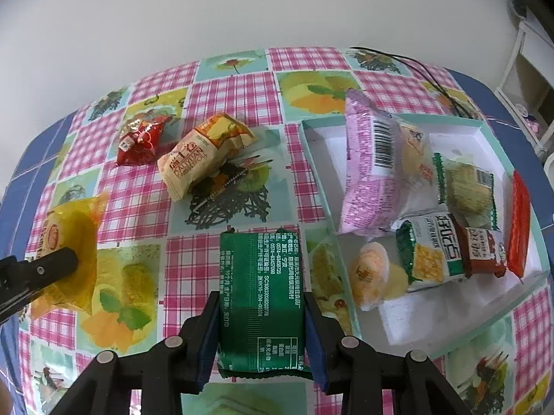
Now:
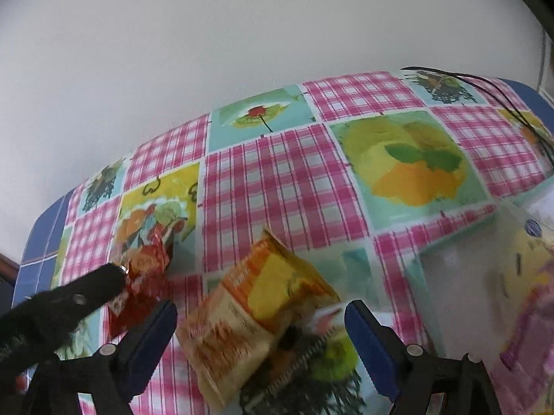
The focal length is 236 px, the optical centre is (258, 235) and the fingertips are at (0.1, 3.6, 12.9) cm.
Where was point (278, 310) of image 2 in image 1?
[221, 135]
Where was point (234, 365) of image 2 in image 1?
[193, 165]
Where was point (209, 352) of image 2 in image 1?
[180, 158]
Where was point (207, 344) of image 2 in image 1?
[180, 153]
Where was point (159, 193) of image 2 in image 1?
[157, 103]
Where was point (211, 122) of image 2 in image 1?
[199, 66]
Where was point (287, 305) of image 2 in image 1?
[226, 135]
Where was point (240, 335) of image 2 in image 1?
[199, 148]
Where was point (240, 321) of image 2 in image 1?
[201, 141]
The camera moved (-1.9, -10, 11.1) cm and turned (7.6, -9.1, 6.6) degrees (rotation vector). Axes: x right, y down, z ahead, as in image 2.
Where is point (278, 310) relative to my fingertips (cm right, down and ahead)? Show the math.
Same point in image 1: (221, 135)
Lens distortion: too large to triangulate
Depth ≈ 11.1 cm
Right of the camera ≈ 1.0 cm
Down from the camera ≈ 3.7 cm
Offset = (right, down, depth) - fingertips = (1.0, 3.7, 11.1) - (0.1, 3.6, 12.9) = (0.9, 0.1, -1.8) cm
Between the fingers? yes
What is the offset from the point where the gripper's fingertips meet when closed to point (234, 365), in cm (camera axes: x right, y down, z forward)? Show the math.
Same point in image 1: (193, 165)
Lens distortion: too large to triangulate
Depth ≈ 11.1 cm
Right of the camera ≈ -1.3 cm
Down from the camera ≈ 6.9 cm
Offset = (right, down, depth) - fingertips = (-1.3, 6.9, 11.1) - (0.1, 3.6, 12.9) = (-1.4, 3.3, -1.8) cm
Between the fingers? no
